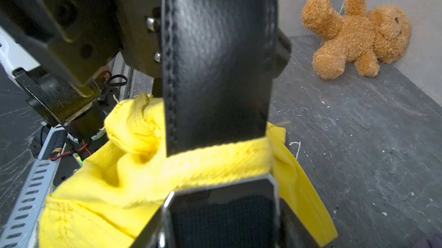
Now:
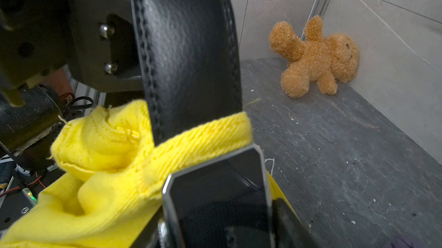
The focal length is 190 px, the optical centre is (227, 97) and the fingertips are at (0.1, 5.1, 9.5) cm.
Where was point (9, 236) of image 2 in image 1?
[58, 192]
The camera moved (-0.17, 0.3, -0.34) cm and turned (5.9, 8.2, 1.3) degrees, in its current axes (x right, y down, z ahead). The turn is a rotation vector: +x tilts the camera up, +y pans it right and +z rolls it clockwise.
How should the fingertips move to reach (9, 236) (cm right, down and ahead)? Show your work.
Match in image 1: (58, 192)
Lens distortion: small, but non-square pixels can throw off triangulation
Depth ~ 10.2 cm
Right of the camera ~ -11.7 cm
Down from the camera ~ 7.0 cm
Offset = (right, down, depth) - fingertips = (-11.7, 7.0, 10.2) - (0.1, 5.1, 9.5) = (-11.8, 1.9, 0.7) cm
Would closing now pinch that exact spot? no
